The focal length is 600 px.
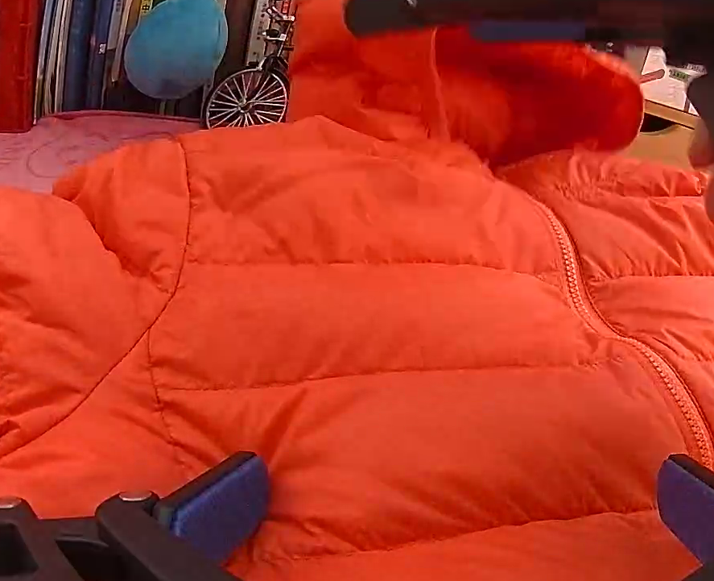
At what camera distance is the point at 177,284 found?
0.197 metres

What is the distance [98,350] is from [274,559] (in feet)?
0.270

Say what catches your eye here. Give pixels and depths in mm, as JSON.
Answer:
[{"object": "toy bicycle", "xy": [249, 93], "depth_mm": 399}, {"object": "small blue plush ball", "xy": [176, 45], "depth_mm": 362}]

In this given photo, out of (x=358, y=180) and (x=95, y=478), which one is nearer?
(x=95, y=478)

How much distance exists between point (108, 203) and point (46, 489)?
0.371ft

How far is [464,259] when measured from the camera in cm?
22.7

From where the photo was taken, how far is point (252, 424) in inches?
6.65

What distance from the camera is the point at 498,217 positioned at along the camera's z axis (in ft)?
0.811

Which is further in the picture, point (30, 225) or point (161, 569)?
point (30, 225)

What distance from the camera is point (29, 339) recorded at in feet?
0.537

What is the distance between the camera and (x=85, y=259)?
18.9 cm

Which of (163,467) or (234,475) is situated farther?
(163,467)

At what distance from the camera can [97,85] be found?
389 mm

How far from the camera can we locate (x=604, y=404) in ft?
0.560

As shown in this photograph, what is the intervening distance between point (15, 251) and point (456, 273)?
15.5cm

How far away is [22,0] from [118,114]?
11.4cm

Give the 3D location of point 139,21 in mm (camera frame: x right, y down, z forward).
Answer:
(-160, -187, 377)

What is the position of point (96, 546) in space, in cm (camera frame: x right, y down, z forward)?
(-4.4, 4.0, 8.5)
